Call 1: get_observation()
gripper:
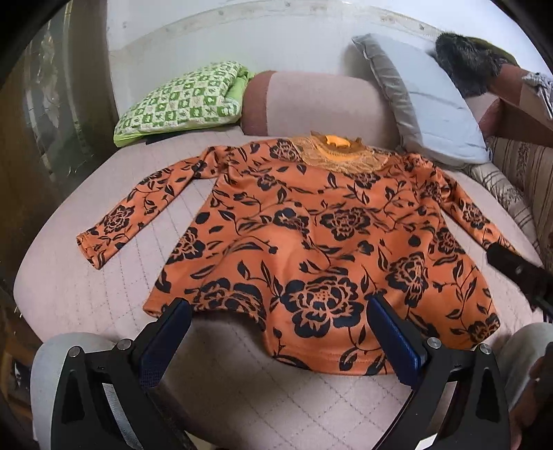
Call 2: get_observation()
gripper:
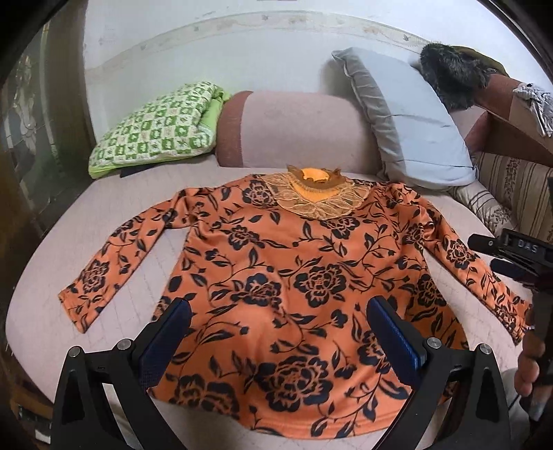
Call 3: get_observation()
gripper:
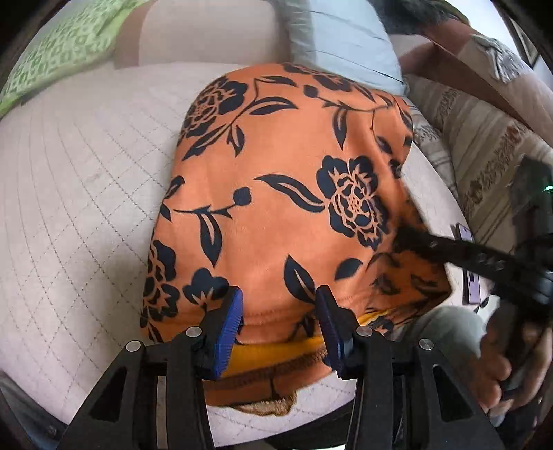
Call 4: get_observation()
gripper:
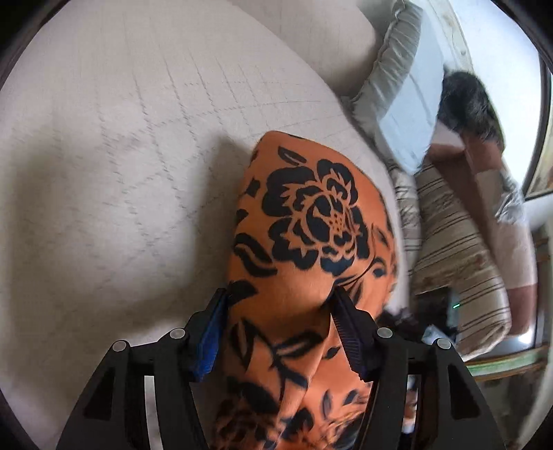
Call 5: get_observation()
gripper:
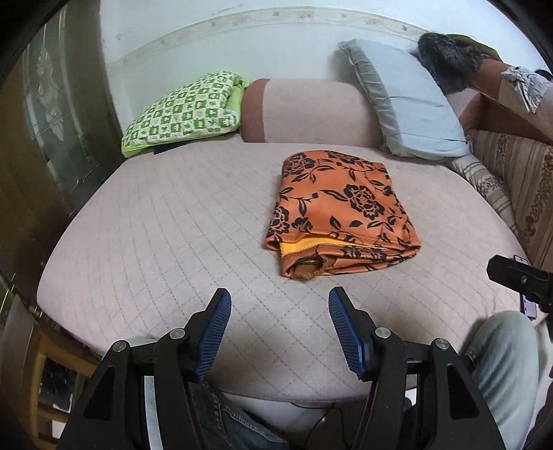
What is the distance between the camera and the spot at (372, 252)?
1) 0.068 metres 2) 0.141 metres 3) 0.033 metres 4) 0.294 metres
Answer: 4
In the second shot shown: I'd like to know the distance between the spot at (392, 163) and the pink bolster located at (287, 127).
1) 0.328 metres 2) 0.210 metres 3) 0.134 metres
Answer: 1
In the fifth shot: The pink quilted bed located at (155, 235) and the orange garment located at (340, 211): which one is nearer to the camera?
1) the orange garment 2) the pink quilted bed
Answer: 1
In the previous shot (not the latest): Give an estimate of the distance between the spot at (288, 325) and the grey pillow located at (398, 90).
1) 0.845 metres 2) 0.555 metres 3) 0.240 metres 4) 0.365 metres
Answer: 2
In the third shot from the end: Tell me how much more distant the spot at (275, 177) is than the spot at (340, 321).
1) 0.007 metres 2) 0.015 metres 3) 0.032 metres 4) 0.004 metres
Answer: 3
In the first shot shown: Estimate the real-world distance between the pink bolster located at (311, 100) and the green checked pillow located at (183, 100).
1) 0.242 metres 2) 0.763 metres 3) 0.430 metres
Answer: 3
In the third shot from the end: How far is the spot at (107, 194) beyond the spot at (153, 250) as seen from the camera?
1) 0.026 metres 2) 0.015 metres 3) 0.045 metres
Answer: 3
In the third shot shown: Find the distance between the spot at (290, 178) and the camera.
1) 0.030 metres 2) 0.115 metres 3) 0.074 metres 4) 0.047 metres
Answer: 2
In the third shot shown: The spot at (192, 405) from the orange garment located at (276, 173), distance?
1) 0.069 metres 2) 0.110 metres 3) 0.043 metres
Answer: 2
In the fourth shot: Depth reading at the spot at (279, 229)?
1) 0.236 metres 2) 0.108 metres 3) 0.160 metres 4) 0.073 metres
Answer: 2
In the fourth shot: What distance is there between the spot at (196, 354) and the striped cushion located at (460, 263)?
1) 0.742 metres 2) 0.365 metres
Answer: 1
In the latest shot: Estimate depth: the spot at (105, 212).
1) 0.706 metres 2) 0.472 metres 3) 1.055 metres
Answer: 2
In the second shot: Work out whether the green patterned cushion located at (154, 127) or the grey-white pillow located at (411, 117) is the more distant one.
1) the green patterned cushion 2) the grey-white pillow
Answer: 1
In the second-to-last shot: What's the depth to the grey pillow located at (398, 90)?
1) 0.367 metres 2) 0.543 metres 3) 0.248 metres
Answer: 1
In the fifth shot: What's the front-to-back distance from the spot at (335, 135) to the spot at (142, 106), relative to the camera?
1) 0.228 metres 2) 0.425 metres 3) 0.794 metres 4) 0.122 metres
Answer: 1
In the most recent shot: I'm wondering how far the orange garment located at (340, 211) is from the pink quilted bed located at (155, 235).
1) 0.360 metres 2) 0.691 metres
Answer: 1
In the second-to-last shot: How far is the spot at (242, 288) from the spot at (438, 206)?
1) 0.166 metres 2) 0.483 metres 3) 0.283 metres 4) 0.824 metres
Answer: 4
